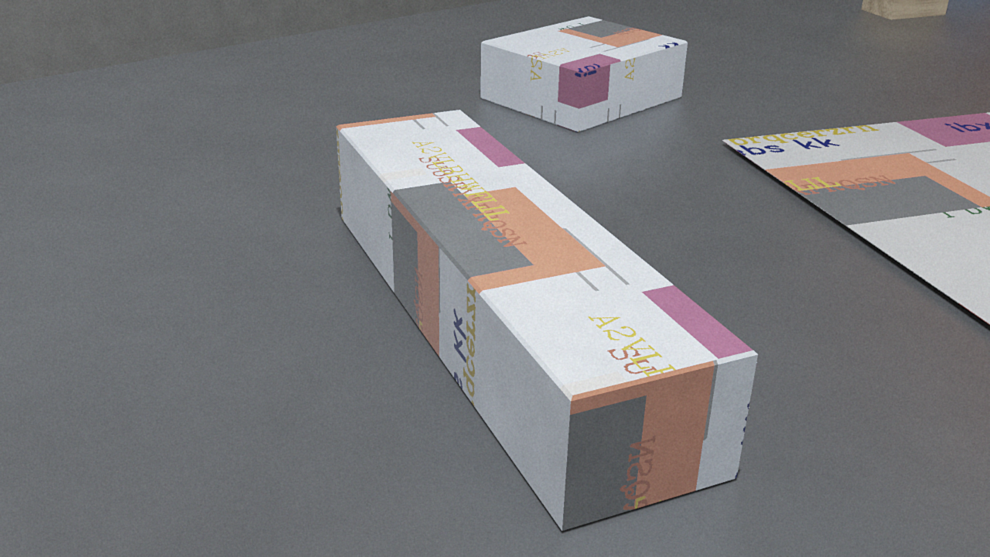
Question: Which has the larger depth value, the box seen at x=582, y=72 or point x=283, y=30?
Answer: point x=283, y=30

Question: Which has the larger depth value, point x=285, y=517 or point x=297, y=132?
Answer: point x=297, y=132

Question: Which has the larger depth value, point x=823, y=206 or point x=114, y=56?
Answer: point x=114, y=56

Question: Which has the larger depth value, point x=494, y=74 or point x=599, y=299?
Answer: point x=494, y=74

